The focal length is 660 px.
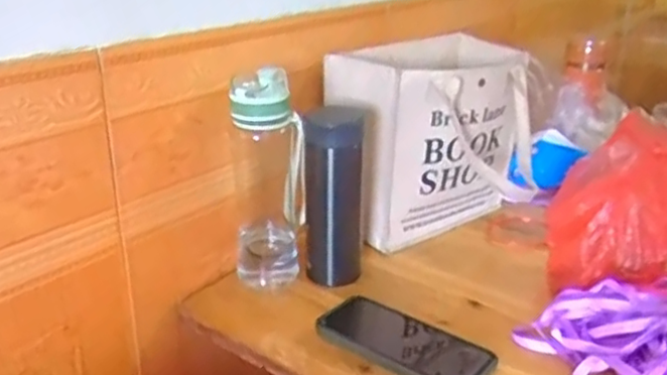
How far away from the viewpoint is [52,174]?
56.5cm

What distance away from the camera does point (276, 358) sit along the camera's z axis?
62.7 centimetres

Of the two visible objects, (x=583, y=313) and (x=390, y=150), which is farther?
(x=390, y=150)

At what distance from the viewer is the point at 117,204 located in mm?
627

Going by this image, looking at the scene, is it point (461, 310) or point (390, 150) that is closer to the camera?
point (461, 310)

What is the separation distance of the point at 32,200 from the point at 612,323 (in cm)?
53.0

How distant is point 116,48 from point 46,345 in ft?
0.903

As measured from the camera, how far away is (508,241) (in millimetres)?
845

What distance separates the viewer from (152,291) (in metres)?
0.687

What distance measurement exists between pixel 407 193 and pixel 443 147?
0.230 ft

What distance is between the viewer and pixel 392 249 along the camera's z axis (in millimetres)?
822

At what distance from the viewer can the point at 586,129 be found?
1149 millimetres

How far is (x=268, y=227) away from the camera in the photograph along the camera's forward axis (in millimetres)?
755

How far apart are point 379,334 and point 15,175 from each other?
1.725ft

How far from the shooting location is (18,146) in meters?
0.534

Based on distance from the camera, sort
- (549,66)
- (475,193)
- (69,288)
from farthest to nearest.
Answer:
1. (549,66)
2. (475,193)
3. (69,288)

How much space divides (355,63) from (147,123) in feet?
0.872

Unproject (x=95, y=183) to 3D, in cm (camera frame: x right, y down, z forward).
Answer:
(-21.8, -0.3, 60.2)

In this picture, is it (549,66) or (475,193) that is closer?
(475,193)

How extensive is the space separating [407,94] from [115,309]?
38.8cm

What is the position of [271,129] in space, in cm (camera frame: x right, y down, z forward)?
(-6.4, -5.9, 67.7)

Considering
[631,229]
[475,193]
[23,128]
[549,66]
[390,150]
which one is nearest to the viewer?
[23,128]

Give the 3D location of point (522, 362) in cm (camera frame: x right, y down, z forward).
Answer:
(17.8, 16.5, 62.3)
